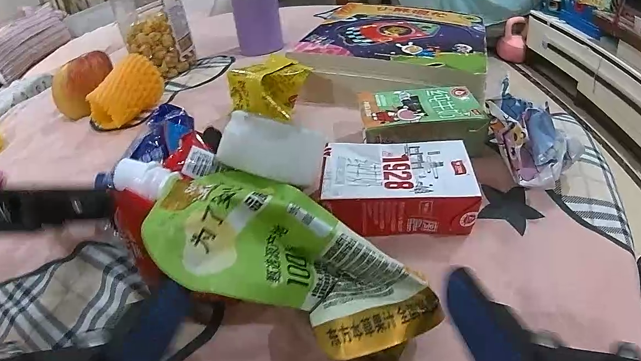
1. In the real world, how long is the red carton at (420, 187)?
around 8.4 centimetres
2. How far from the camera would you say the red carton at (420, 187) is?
around 17.0 centimetres
